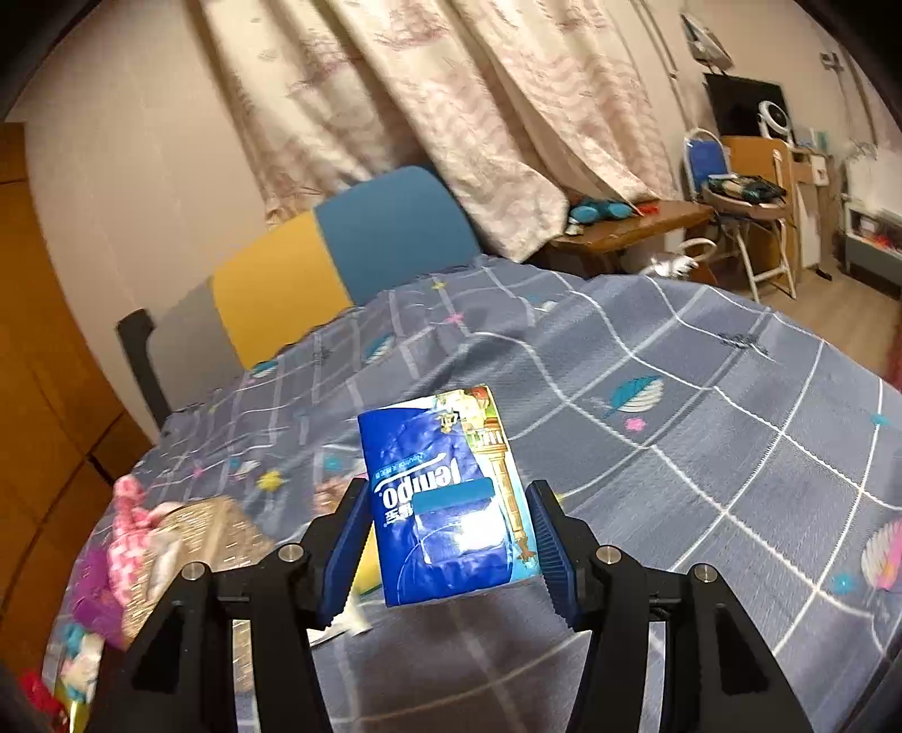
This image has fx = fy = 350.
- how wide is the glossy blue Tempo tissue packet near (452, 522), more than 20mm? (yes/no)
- yes
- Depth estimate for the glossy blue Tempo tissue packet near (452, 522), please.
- 4.0in
